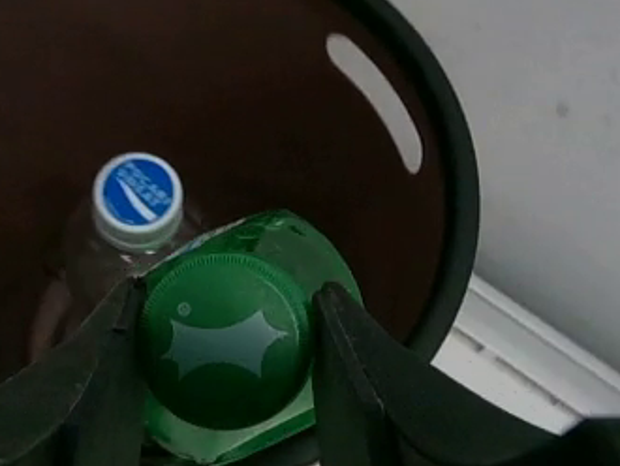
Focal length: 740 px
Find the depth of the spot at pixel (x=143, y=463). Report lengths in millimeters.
188mm.
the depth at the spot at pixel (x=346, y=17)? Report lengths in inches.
10.5in.
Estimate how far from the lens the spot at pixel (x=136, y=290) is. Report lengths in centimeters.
13.6cm.
